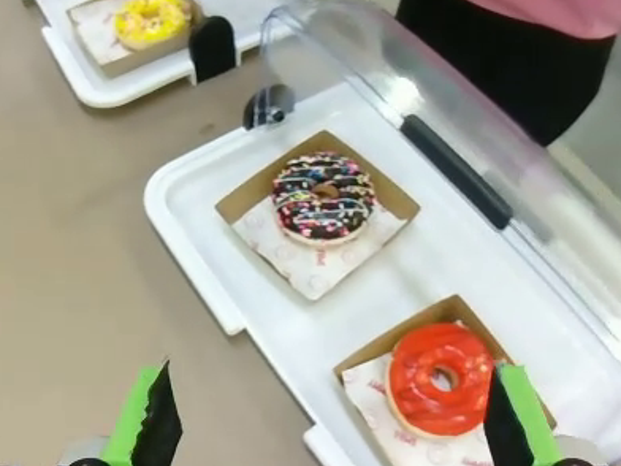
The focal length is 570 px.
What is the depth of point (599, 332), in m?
0.297
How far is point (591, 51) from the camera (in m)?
0.778
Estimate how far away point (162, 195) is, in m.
0.516
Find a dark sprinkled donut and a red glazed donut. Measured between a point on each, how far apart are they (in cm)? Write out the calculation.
Dark sprinkled donut: at (323, 195), depth: about 52.3 cm
Red glazed donut: at (447, 349), depth: about 43.8 cm
Gap across the image: about 15.8 cm
Depth gap = 52.3 - 43.8 = 8.5 cm
Total distance = sqrt(gap across the image^2 + depth gap^2) = sqrt(15.8^2 + 8.5^2) = 17.9 cm
